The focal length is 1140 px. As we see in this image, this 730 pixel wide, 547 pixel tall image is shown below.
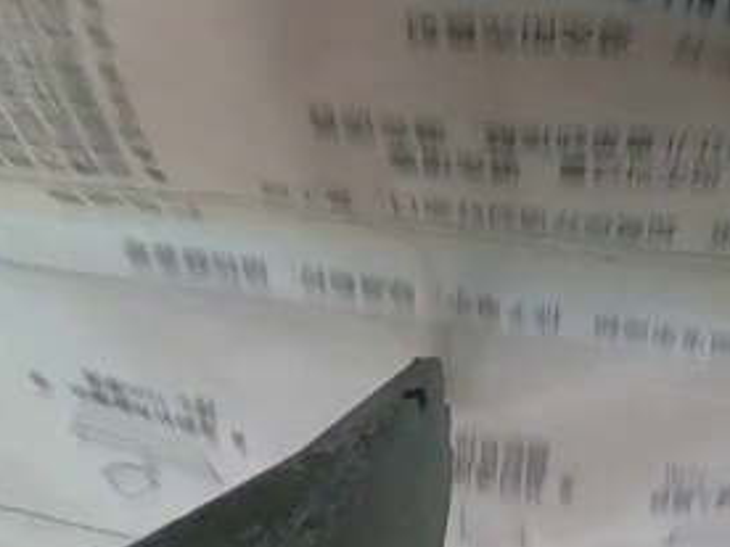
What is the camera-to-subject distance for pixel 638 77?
4.75 inches

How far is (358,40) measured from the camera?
126mm

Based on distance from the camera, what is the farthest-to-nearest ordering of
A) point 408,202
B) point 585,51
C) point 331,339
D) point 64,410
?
point 64,410 > point 331,339 > point 408,202 > point 585,51

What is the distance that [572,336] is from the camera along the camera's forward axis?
15.5 centimetres

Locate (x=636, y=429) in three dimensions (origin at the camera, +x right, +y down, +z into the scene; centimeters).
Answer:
(3.9, 2.3, 16.2)

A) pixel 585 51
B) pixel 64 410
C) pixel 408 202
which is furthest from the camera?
pixel 64 410

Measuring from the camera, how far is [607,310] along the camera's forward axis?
15.0cm

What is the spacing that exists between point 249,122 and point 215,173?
1.1 centimetres

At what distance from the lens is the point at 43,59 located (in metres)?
0.139

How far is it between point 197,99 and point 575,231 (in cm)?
4.7

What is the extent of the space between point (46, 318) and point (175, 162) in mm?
46

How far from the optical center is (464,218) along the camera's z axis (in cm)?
14.4

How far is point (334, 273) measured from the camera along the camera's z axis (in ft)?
0.527

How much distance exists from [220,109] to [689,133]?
0.054 m

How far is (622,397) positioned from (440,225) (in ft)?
0.124

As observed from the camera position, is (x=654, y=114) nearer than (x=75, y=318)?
Yes

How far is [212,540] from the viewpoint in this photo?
9.4cm

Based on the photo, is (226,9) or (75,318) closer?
(226,9)

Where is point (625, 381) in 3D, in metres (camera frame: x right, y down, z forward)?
(0.036, 0.015, 0.157)

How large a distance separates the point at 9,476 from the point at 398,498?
105 mm

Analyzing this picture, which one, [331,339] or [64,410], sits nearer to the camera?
[331,339]

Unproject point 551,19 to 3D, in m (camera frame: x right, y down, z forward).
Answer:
(0.019, -0.026, 0.117)

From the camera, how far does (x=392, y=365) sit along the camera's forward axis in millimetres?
170
